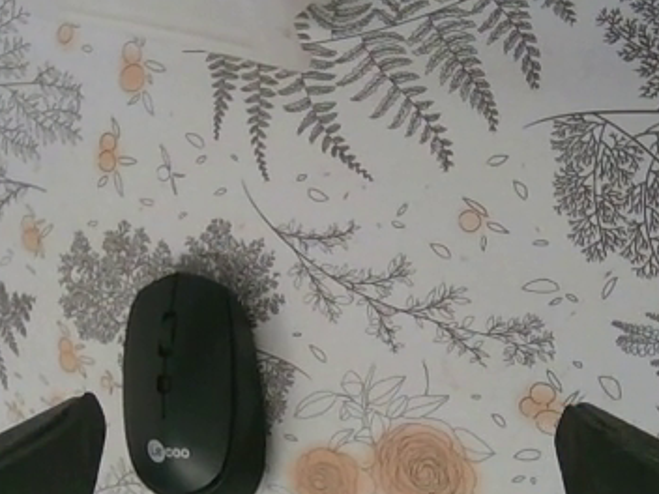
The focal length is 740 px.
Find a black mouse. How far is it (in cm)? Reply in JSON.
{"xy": [191, 378], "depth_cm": 27.8}
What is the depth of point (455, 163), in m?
0.25
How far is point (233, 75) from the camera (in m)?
0.28
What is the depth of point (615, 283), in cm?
22.8
